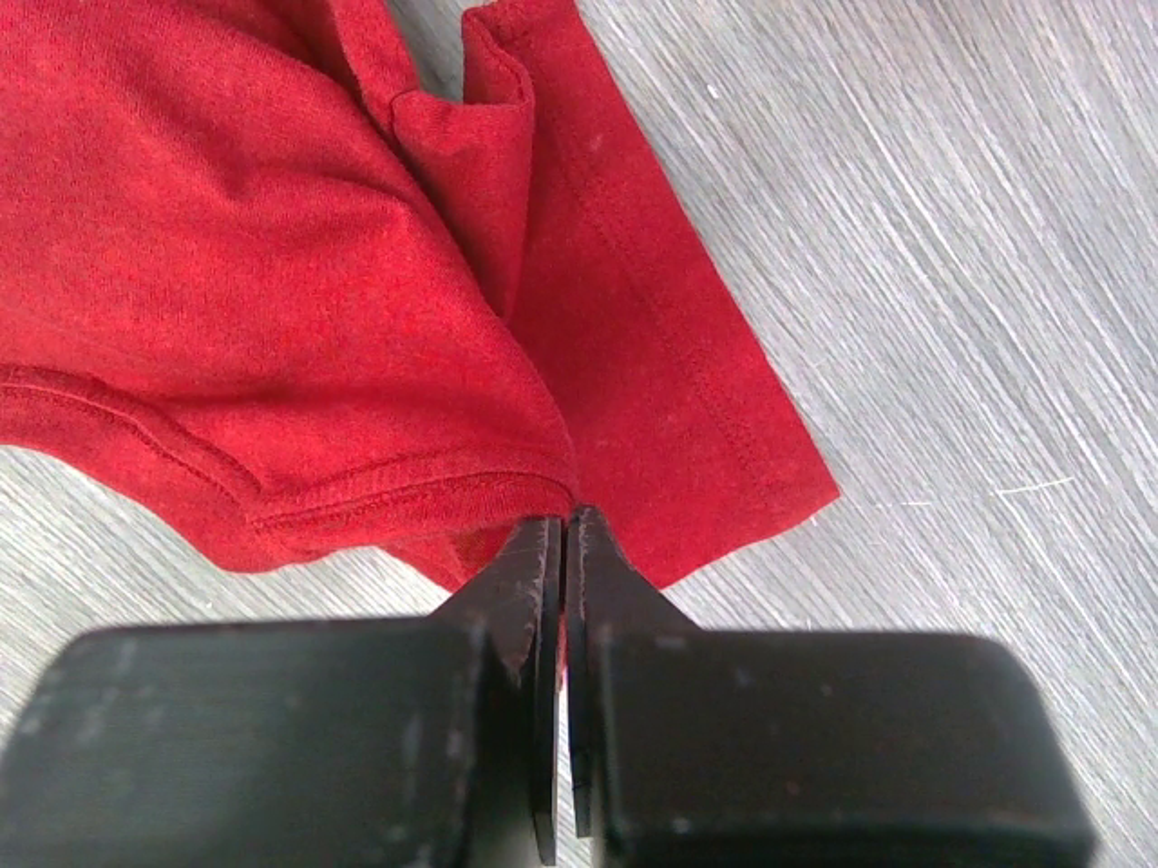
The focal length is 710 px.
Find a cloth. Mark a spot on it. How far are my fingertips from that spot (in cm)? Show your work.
Where the fingertips would meet: pixel (568, 519), depth ≈ 14.9 cm
Cloth: pixel (328, 306), depth ≈ 17.4 cm
Ahead = object depth − fingertip depth = 17.4 − 14.9 = 2.5 cm
Right of the fingertips ≈ -6.0 cm
Down from the fingertips ≈ -4.9 cm
Distance = √(ahead² + right² + down²) = √(2.5² + (-6.0)² + (-4.9)²) = 8.1 cm
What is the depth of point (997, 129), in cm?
21.5
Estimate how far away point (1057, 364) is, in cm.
23.9
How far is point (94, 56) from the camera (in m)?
0.157
